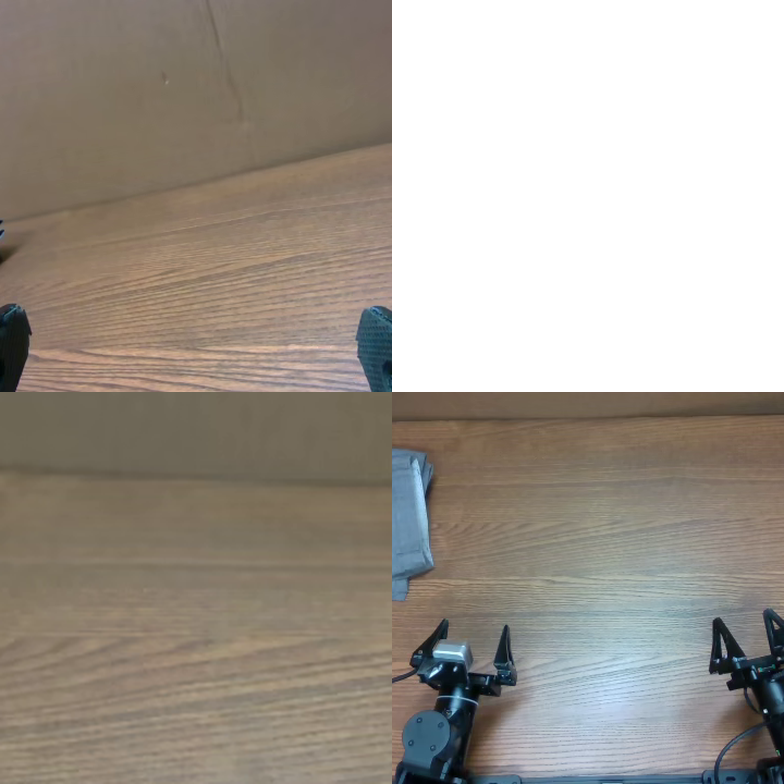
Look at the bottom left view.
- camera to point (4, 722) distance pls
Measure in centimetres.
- 33.9 centimetres.
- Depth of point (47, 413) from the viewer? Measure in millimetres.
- 575 millimetres.
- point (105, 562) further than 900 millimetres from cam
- No.
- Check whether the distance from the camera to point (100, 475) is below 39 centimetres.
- No.
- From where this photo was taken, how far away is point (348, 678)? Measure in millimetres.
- 393 millimetres.
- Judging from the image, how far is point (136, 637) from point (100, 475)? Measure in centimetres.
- 25.0 centimetres.
